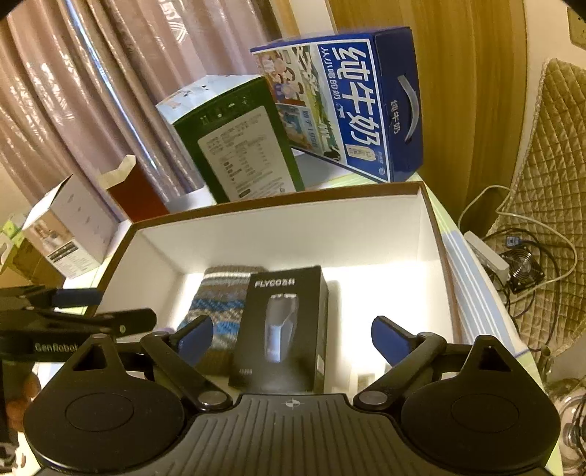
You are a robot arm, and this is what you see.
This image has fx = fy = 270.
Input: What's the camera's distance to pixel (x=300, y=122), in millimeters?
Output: 447
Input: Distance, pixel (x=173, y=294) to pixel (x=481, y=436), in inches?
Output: 15.6
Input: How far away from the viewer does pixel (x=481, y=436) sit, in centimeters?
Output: 3.7
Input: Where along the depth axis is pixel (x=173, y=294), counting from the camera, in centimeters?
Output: 37.0
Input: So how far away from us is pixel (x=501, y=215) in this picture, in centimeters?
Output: 61.0
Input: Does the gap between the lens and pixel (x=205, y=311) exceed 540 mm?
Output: No.
